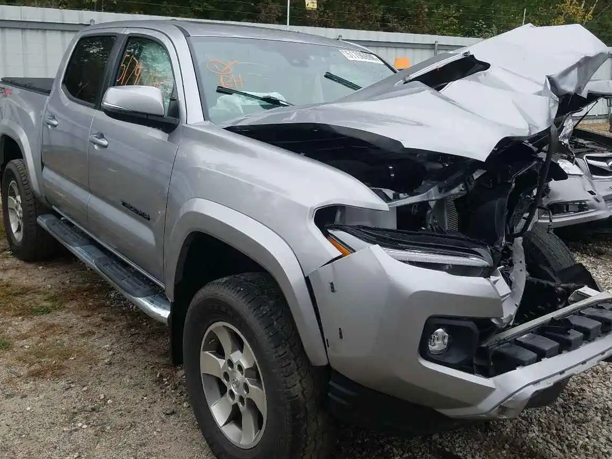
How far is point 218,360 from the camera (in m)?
2.78

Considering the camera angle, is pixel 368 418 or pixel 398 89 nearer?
pixel 368 418

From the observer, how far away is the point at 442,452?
118 inches

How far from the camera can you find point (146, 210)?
325cm

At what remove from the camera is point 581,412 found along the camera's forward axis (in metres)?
3.39

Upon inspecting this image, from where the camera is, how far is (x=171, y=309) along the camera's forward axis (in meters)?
3.11

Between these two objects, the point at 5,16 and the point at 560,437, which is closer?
the point at 560,437

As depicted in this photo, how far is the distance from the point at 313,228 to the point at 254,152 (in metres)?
0.53

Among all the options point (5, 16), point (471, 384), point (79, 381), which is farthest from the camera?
point (5, 16)

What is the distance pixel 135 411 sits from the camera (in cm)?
327

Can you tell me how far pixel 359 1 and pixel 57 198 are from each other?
15.6m

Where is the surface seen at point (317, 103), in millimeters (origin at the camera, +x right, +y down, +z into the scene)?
(56, -619, 3160)

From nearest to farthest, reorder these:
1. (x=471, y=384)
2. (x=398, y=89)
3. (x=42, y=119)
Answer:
1. (x=471, y=384)
2. (x=398, y=89)
3. (x=42, y=119)

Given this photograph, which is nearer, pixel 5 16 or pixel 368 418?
pixel 368 418

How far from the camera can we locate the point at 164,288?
3.19 m

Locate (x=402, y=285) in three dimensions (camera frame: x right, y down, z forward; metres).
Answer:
(0.31, 0.18, 2.13)

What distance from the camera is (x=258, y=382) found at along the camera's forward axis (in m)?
2.58

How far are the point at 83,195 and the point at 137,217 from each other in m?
0.85

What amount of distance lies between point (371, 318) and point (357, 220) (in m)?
0.42

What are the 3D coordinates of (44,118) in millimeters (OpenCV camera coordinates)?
(-1894, -803, 4610)

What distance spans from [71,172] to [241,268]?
1835mm

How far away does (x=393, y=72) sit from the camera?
4319 millimetres

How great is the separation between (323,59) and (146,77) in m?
1.07
